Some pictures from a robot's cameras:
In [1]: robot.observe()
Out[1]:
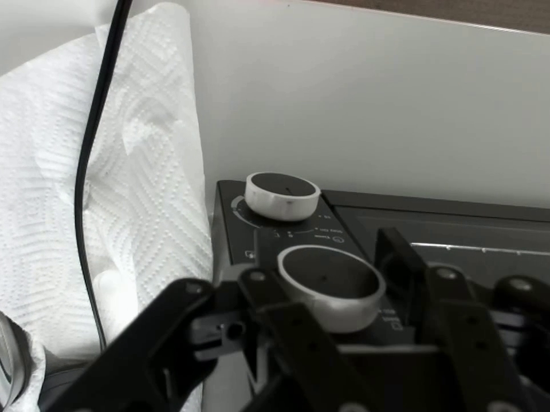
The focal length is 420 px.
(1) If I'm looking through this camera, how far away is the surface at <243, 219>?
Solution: From the viewpoint of this photo, the surface at <243, 219> is 22.6 centimetres away.
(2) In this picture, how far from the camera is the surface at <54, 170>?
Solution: In this image, the depth of the surface at <54, 170> is roughly 26.8 centimetres.
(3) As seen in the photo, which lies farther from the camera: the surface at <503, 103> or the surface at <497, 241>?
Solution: Given the surface at <503, 103> and the surface at <497, 241>, the farther one from the lens is the surface at <503, 103>.
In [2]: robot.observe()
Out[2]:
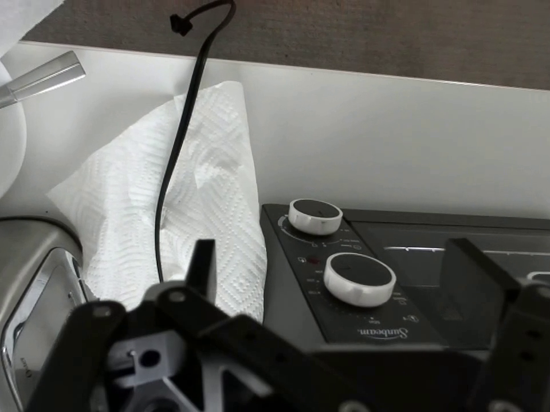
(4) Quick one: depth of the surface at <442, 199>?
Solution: The camera is separated from the surface at <442, 199> by 44.9 centimetres.
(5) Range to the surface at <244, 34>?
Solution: Along the camera's viewing axis, the surface at <244, 34> is 108.2 centimetres out.
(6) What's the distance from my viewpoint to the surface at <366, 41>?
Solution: Looking through the camera, the surface at <366, 41> is about 115.4 centimetres away.
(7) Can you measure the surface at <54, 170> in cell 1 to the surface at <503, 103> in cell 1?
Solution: The 3D distance between the surface at <54, 170> in cell 1 and the surface at <503, 103> in cell 1 comes to 32.9 centimetres.
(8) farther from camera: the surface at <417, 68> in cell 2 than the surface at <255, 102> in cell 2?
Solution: Yes
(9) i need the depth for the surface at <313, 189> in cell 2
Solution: The range from the camera to the surface at <313, 189> in cell 2 is 41.3 centimetres.
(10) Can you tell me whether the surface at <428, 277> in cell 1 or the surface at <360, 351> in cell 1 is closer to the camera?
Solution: Looking at the surface at <428, 277> in cell 1 and the surface at <360, 351> in cell 1, what sits nearer the lens is the surface at <360, 351> in cell 1.
